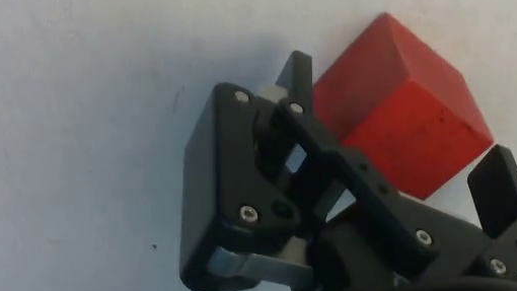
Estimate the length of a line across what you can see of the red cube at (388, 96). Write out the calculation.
Physical size ≈ 6.7 cm
Endpoints: (343, 54), (464, 166)
Size in pixels = sqrt((464 - 343)^2 + (166 - 54)^2) = 165 px
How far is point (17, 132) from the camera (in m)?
0.262
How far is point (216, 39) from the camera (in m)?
0.244
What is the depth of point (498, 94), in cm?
27.8
